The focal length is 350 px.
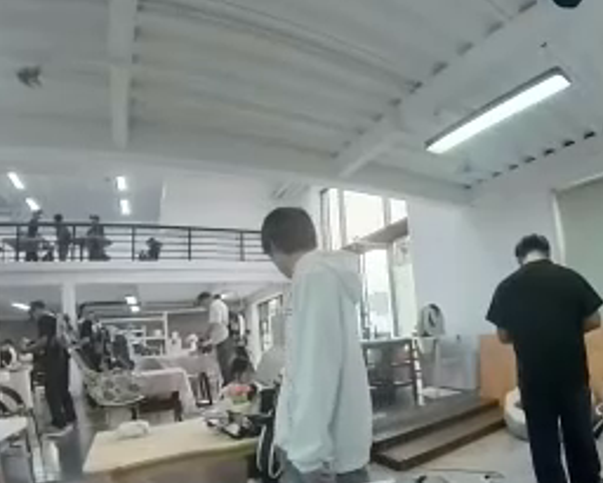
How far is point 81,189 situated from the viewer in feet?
16.820

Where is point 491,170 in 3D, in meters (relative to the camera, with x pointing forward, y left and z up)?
(3.776, -2.159, 0.894)

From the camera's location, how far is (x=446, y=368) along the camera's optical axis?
13.613ft

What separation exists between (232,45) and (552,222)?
3379 mm

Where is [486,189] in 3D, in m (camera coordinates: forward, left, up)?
(4.013, -2.233, 0.703)

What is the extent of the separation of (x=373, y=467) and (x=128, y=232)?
458.2 cm

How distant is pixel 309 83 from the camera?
2.462m

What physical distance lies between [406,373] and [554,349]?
313.9 cm

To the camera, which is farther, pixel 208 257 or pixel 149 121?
pixel 208 257

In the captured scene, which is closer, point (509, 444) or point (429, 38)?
point (429, 38)

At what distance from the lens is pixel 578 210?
3033 mm

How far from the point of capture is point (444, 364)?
13.708 ft

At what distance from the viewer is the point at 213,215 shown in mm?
5061

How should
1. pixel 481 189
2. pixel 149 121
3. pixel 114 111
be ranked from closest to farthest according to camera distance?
pixel 114 111 < pixel 149 121 < pixel 481 189

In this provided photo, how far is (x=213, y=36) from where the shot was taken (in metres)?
2.019

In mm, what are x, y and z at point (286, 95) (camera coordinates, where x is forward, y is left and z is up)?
(2589, 138, 1048)

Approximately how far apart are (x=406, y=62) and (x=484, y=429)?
127.14 inches

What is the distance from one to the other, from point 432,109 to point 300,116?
1.028 m

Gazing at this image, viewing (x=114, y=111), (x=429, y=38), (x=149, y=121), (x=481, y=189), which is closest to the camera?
(x=429, y=38)

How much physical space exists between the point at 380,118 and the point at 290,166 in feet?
2.954

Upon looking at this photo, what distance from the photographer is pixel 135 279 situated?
5.210 metres

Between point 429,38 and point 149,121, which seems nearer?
point 429,38

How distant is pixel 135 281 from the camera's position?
5.202 metres
